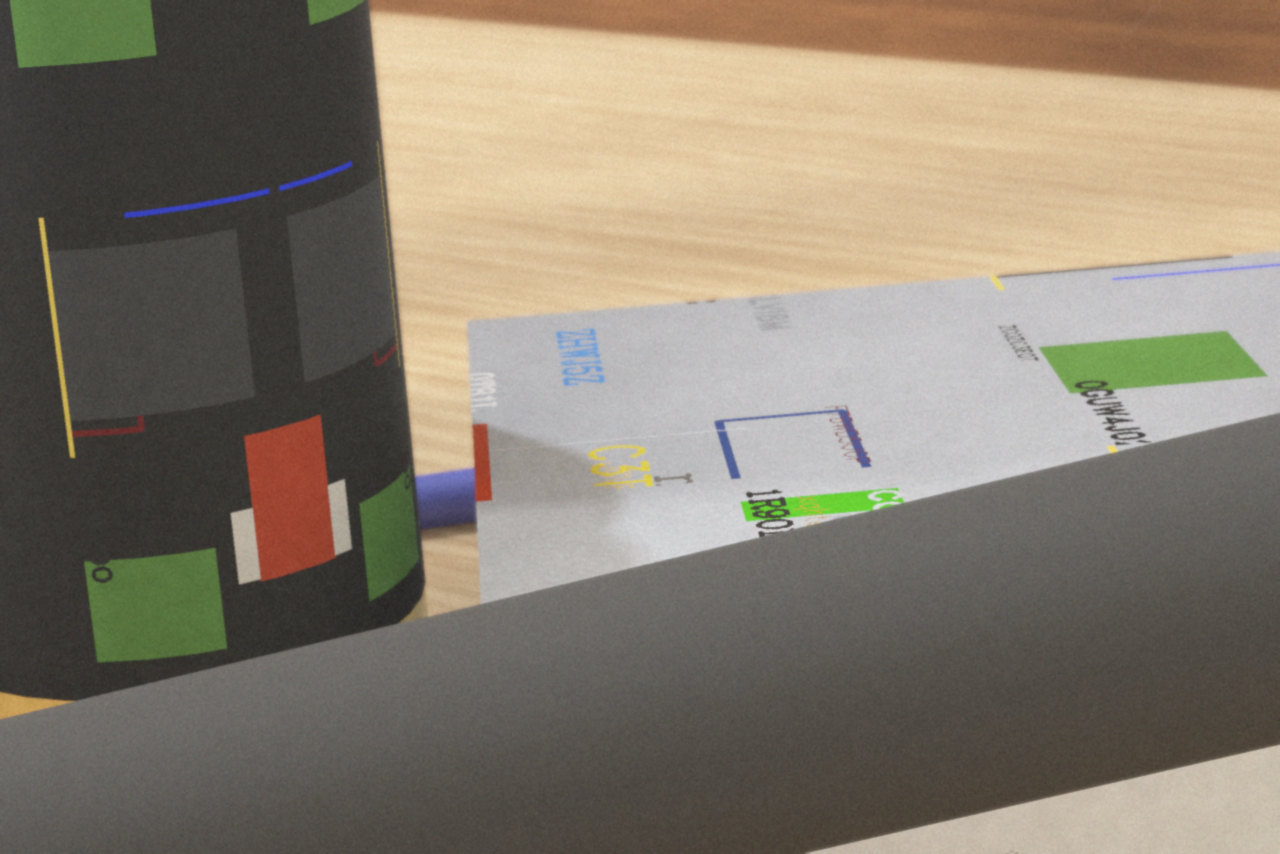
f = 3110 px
- What depth does the camera see the spot at (654, 688) at? Give it in meters.
= 0.204
- How far does the camera sit from the spot at (378, 850)? Give it in meters.
= 0.205
- For the spot at (66, 630) and the spot at (1047, 510), which is farther from the camera?
= spot at (66, 630)
- Need depth of the spot at (103, 289) from the camera. Give it in meters.
= 0.308
- Going by depth from the camera, is the spot at (236, 91) the nearer one relative to the spot at (1240, 247)? True or false?
= True.
